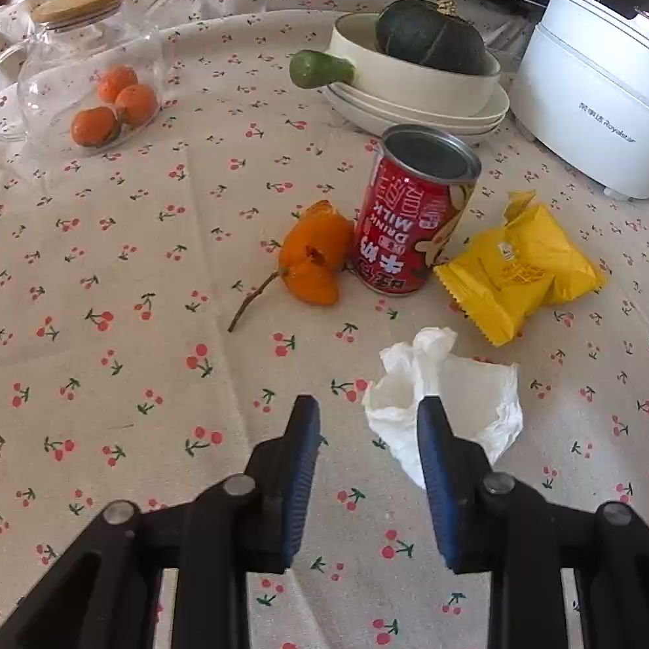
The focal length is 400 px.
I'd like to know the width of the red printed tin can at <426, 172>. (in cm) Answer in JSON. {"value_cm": 4.7}
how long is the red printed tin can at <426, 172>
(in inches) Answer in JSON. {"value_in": 3.7}
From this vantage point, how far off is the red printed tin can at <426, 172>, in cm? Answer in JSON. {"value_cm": 17.1}
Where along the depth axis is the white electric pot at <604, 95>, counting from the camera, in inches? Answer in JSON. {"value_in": 11.2}
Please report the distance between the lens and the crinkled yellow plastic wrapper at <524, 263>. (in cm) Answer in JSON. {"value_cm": 23.4}
